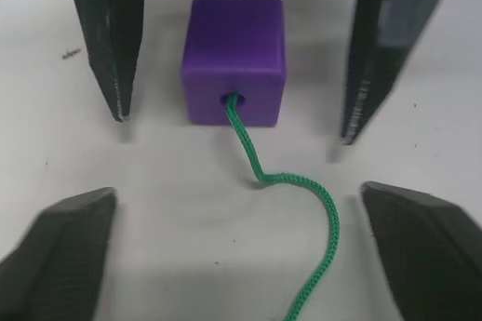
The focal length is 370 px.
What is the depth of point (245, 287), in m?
0.101
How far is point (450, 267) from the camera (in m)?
0.064
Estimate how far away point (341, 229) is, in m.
0.106
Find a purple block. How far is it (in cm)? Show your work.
Location: (234, 52)
Edge pixels: (182, 62), (285, 62)
Size in pixels = 285 - 182 = 103 px
Physical size ≈ 2.8 cm
Depth = focal length * physical size / size in pixels = 370 * 2.8 / 103 = 10.1 cm
